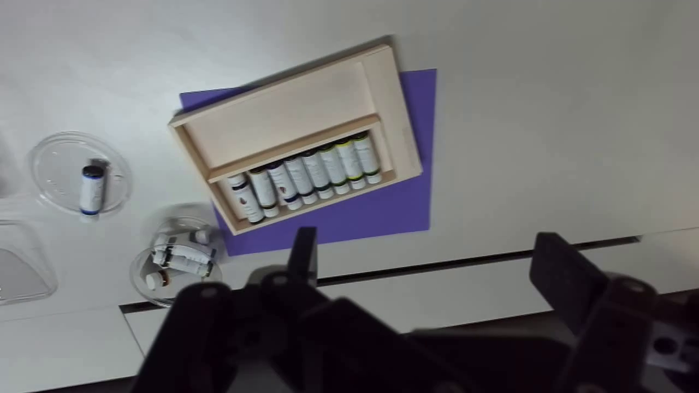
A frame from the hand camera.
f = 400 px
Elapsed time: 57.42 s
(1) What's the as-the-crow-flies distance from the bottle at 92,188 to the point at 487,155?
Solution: 55.1 centimetres
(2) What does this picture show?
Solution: A robot gripper is above a white surface with an open wooden box of small white tubes or bottles on a purple sheet, and clear containers to the left, two of them with more of the small items.
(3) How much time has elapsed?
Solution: The elapsed time is 57.42 s.
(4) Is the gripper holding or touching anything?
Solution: No, the gripper looks open and empty.
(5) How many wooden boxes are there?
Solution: One wooden box.
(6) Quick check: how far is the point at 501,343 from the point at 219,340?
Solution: 6.6 centimetres
